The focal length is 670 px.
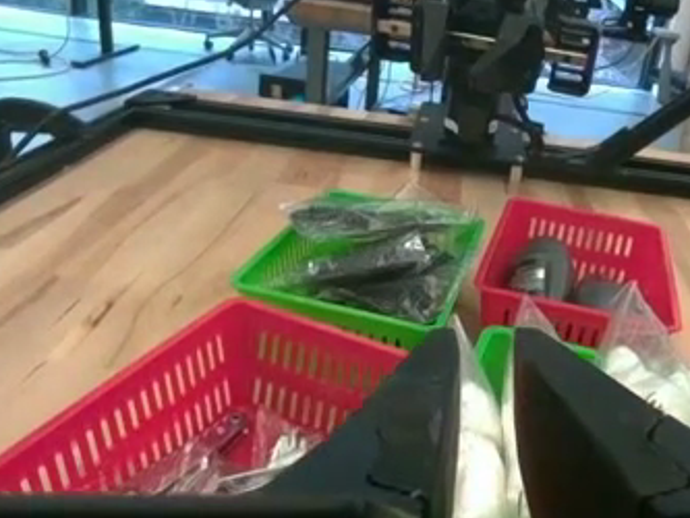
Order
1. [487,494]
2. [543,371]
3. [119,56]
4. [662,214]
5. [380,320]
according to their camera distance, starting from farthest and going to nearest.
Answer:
[119,56]
[662,214]
[380,320]
[487,494]
[543,371]

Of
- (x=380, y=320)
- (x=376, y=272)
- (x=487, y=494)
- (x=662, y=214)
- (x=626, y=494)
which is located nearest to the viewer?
(x=626, y=494)

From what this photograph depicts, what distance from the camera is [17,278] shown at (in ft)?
1.51

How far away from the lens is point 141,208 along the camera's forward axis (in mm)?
572

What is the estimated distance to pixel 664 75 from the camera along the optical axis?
9.954 ft

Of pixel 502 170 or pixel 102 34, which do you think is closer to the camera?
pixel 502 170

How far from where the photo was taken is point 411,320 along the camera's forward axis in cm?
34.1

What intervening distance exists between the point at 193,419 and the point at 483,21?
364 millimetres

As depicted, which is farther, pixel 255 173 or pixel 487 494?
pixel 255 173

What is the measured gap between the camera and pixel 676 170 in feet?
2.35

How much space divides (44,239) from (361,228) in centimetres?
26.5

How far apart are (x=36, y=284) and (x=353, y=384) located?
246 mm

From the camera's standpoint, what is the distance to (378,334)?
32.8 cm

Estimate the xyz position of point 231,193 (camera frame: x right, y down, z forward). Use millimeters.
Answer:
(-99, -58, 614)

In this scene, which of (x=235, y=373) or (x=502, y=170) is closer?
(x=235, y=373)

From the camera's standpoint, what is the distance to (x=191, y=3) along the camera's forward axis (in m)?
4.53

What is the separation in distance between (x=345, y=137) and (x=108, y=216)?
0.28m

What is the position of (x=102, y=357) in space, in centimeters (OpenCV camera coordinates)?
(-13.2, 5.4, 39.0)

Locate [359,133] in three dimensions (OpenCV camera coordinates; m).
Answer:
(0.018, -0.142, 0.760)

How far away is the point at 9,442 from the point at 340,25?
177.1cm

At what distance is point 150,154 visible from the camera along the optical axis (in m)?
0.69

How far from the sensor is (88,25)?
4754 millimetres

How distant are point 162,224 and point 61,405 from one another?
0.22 metres
